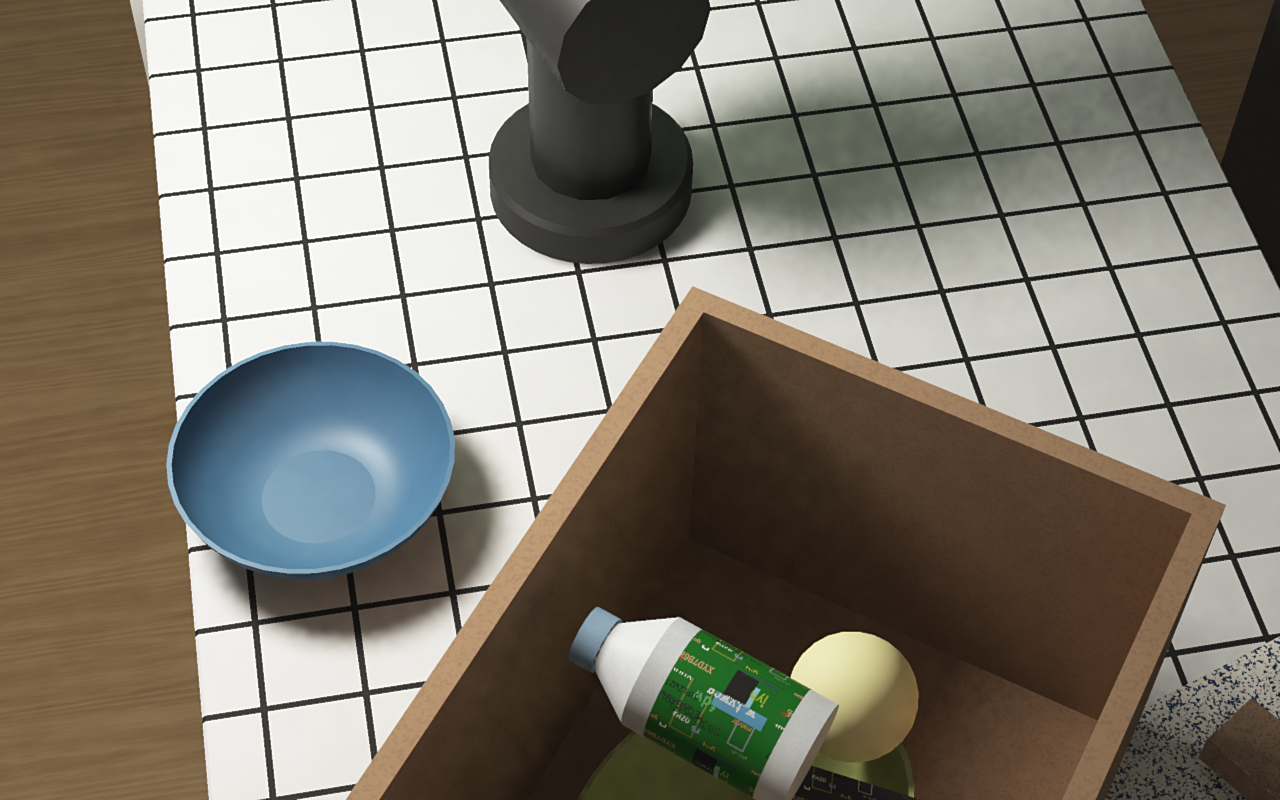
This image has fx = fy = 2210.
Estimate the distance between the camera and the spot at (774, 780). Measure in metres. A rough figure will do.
I'd say 1.0 m.

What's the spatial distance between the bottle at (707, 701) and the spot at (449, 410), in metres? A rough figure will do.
Somewhere around 0.4 m.

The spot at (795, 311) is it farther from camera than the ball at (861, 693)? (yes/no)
Yes.

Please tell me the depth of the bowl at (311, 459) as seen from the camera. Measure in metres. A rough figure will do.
Approximately 1.4 m.

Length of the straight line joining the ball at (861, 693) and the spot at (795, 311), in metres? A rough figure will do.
Looks like 0.4 m.

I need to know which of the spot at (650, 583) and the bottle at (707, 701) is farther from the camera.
The spot at (650, 583) is further away.

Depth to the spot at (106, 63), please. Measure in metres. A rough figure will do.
Roughly 2.8 m from the viewpoint.

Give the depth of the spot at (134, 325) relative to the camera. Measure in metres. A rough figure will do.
2.5 m, roughly.

